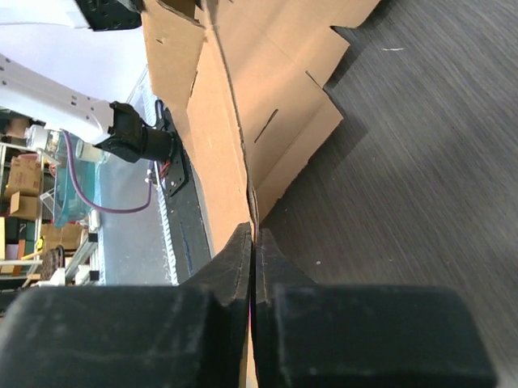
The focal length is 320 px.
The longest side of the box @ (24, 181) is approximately 0.52 m.
